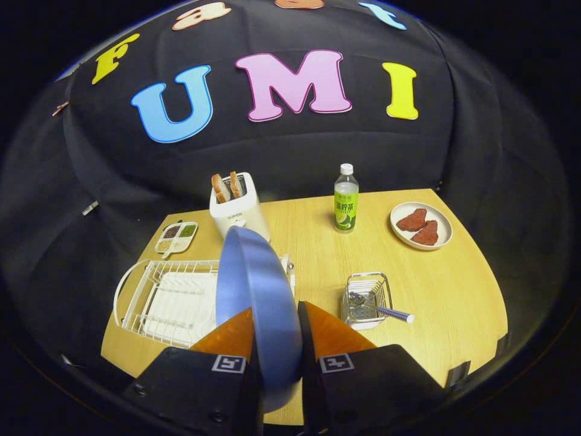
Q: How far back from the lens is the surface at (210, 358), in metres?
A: It's 0.058 m away.
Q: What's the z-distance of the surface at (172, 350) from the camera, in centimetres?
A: Its depth is about 5.7 cm.
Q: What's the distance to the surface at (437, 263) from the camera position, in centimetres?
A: The surface at (437, 263) sits about 38.1 cm away.
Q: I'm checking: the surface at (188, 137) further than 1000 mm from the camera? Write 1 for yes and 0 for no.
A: 0
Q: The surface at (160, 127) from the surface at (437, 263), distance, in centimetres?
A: About 96.3 cm.
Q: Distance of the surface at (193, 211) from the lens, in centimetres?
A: The surface at (193, 211) sits about 71.9 cm away.
